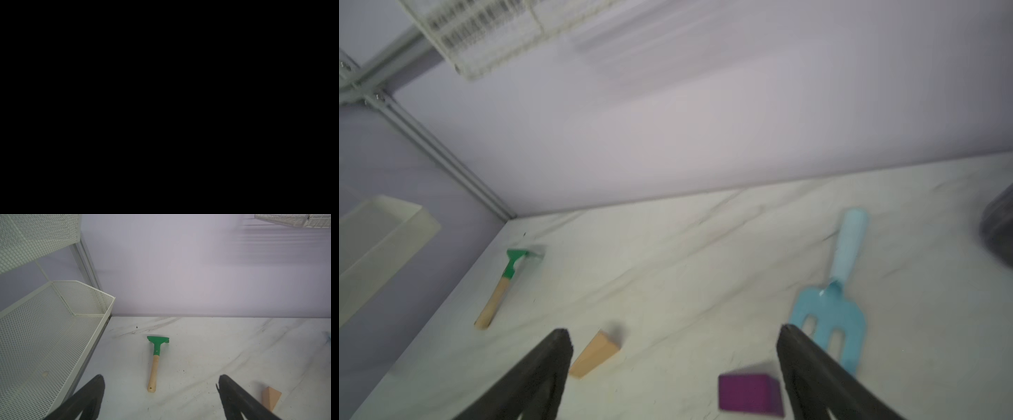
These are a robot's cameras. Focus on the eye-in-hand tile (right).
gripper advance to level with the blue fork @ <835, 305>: 0.128 m
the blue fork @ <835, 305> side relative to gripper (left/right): right
